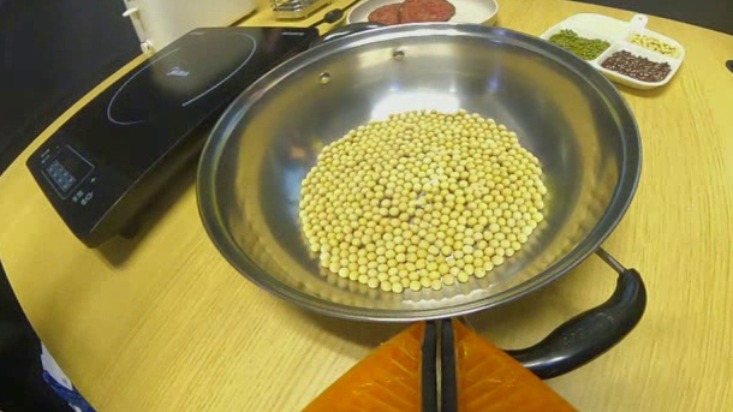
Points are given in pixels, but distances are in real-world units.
point-to-point distance the spot at pixel [547, 28]–the spot at pixel [698, 33] - 26.9 cm
sensor-to-spot at pixel [655, 400] distance - 14.1 cm
the spot at pixel [255, 179] vs the spot at pixel [547, 28] nearer - the spot at pixel [255, 179]
the spot at pixel [405, 159] z distance from camera - 27.5 cm
the spot at pixel [363, 135] camera distance - 30.1 cm
range to the spot at pixel [698, 33] - 36.7 cm
the spot at pixel [552, 143] range from camera - 23.8 cm
